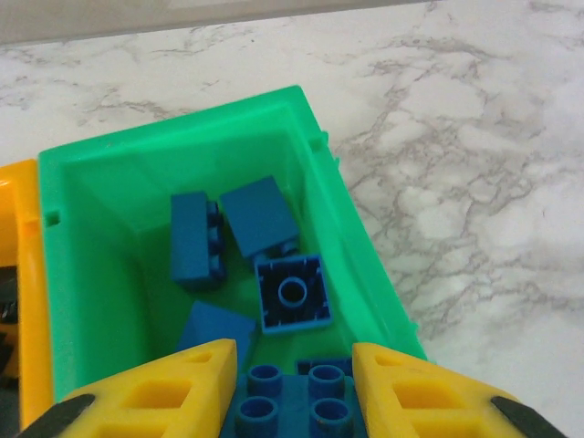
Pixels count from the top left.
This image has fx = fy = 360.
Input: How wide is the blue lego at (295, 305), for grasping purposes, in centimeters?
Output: 3.1
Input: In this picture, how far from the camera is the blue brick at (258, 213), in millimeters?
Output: 189
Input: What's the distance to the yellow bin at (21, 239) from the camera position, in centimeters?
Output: 14.1
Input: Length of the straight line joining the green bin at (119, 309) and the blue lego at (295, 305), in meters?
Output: 0.080
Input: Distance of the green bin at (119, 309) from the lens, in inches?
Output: 6.4
